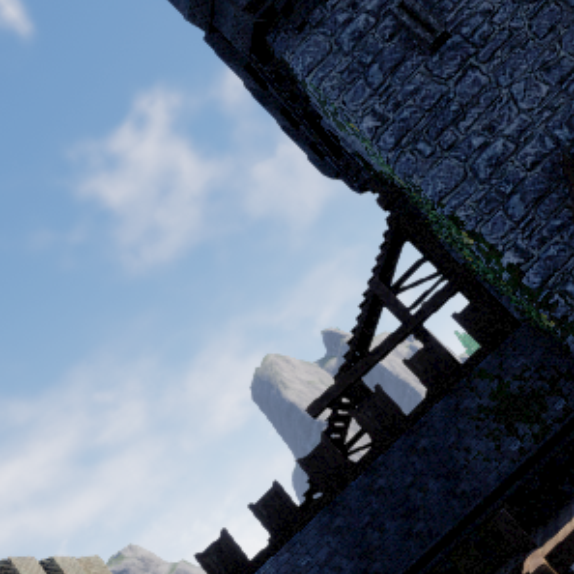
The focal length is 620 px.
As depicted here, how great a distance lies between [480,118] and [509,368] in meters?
6.03

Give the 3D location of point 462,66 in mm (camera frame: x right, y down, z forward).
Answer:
(4323, -5138, 15135)

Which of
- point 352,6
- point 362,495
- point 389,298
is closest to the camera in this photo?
point 362,495

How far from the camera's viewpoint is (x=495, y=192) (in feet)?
46.2

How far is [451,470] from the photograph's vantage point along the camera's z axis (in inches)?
576

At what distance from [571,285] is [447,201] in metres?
3.50

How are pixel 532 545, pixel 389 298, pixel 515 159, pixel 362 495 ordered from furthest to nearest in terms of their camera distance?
pixel 389 298 → pixel 362 495 → pixel 515 159 → pixel 532 545

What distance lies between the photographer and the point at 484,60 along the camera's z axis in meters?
14.9

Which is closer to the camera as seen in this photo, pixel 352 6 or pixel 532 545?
pixel 532 545

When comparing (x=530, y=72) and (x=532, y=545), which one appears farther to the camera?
(x=530, y=72)

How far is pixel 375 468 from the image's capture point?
15.3 meters

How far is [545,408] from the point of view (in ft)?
46.8

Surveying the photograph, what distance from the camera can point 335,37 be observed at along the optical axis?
16.8 metres

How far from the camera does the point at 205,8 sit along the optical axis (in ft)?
59.4

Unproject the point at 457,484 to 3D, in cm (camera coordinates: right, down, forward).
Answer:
(430, 496, 1449)

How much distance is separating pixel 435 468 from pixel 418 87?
936cm

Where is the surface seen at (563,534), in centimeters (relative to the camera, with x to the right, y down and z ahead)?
(484, 432, 966)

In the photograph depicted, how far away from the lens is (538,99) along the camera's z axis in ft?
46.5

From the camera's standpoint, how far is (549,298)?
1302 cm

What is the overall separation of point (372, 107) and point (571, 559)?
449 inches

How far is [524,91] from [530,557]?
1036 cm

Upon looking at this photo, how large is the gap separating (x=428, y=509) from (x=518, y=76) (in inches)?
417

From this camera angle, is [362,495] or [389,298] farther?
[389,298]
